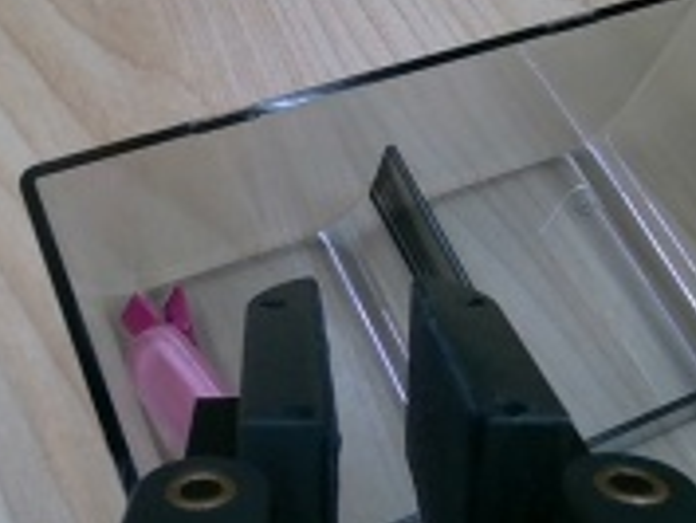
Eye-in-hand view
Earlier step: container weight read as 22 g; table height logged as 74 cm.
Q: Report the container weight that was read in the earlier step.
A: 22 g
Q: Depth-wise, pixel (x=635, y=198) or the thin dark strip at (x=414, y=226): which comes first?
A: the thin dark strip at (x=414, y=226)
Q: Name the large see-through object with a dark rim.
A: clear plastic box
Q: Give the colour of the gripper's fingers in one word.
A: black
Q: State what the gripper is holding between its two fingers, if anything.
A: nothing
Q: what depth is pixel (x=202, y=371) at
A: 0.131 m
